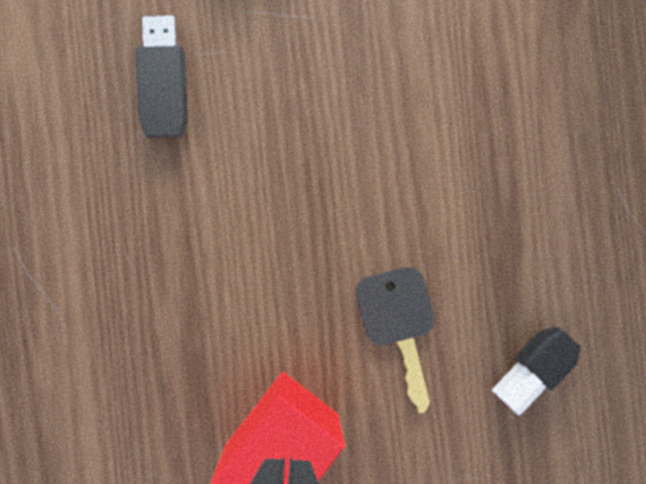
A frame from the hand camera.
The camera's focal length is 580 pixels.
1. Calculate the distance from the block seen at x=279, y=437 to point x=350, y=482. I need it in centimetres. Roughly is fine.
6 centimetres
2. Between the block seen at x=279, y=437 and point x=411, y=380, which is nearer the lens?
the block seen at x=279, y=437
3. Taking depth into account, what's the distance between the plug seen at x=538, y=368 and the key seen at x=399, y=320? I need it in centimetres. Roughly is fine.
5 centimetres
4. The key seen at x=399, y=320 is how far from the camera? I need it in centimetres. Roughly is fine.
23 centimetres
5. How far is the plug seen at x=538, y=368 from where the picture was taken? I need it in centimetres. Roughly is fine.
22 centimetres
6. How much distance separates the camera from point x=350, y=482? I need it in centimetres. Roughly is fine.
23 centimetres
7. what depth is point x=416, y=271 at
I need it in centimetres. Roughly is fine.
23 centimetres
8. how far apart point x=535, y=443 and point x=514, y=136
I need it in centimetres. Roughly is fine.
12 centimetres
